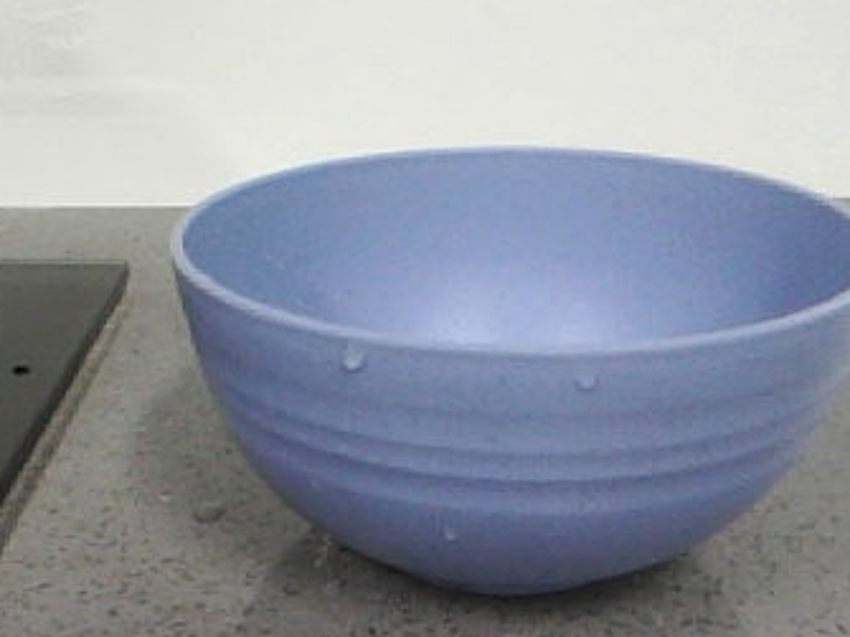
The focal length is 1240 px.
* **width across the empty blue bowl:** 5 inches
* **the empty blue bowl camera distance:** 8 inches
